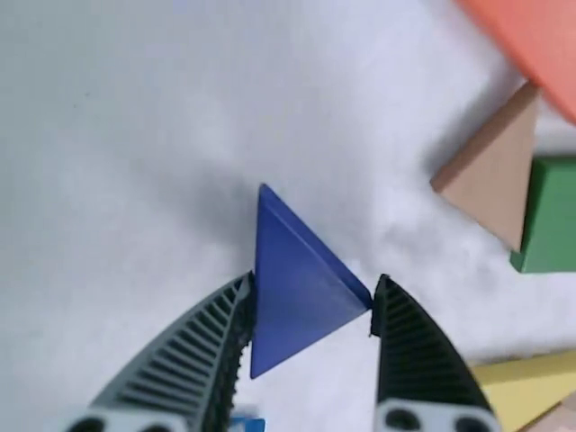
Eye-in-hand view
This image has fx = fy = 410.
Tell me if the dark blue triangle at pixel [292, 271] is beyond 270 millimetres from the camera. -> No
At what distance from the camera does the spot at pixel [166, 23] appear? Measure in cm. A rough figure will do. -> Around 10 centimetres.
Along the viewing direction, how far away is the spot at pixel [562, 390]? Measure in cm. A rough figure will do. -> It's 15 centimetres away.
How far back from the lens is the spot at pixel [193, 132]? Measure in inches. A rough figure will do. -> About 5 inches.
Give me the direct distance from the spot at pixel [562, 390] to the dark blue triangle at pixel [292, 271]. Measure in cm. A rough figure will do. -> I get 11 centimetres.
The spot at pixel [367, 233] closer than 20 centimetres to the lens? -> Yes
